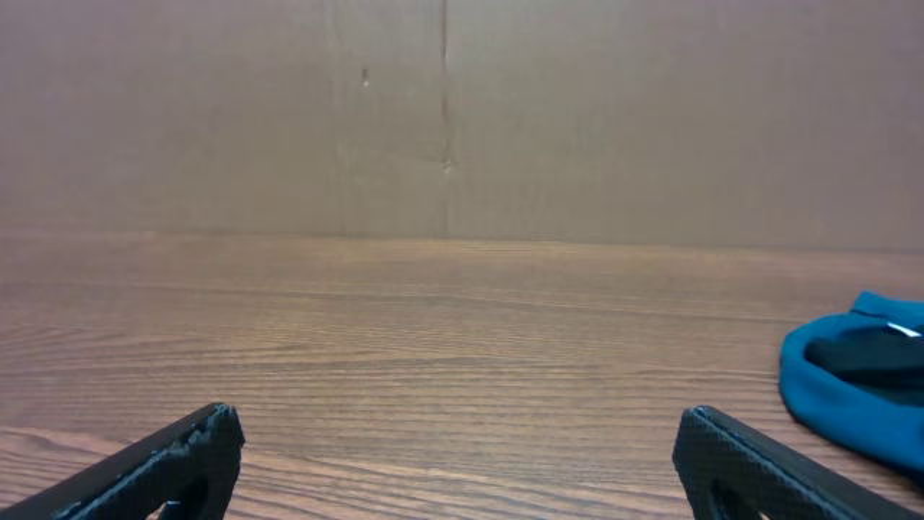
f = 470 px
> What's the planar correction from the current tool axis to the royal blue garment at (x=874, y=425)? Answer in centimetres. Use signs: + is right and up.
[26.6, -15.0]
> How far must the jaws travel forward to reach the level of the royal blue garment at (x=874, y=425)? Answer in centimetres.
15.7
